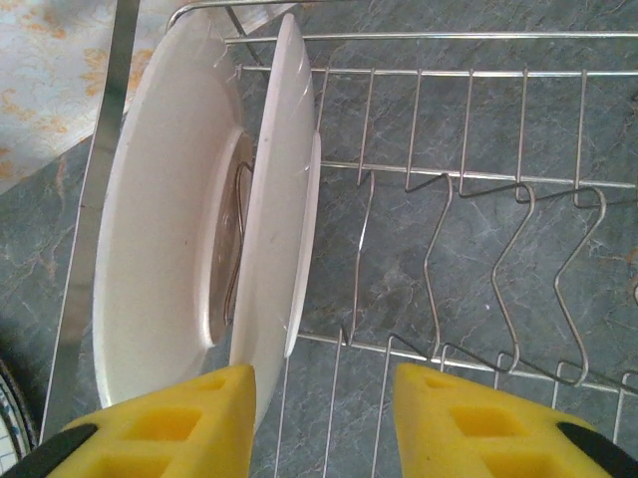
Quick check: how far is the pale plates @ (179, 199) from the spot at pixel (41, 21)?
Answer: approx. 7.3in
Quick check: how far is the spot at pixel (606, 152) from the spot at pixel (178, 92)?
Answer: approx. 9.6in
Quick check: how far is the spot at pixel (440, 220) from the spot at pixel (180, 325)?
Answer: approx. 6.9in
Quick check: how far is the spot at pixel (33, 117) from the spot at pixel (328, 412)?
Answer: approx. 11.7in
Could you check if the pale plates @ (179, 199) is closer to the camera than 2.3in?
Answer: no
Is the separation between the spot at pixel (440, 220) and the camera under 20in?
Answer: yes
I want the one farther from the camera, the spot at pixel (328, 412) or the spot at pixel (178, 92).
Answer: the spot at pixel (328, 412)
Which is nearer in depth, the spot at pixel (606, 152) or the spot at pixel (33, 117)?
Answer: the spot at pixel (606, 152)
